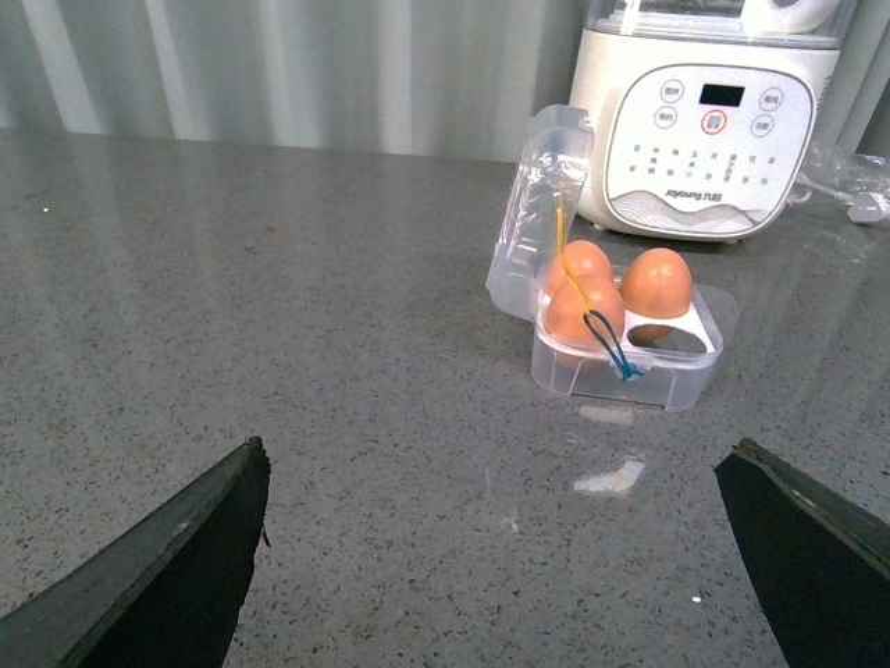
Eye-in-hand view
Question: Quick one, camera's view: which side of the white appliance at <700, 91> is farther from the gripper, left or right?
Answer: right

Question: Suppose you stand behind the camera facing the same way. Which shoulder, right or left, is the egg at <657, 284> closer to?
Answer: right

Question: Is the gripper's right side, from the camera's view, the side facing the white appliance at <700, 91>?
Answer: yes

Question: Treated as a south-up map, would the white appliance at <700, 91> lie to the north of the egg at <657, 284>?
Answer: no

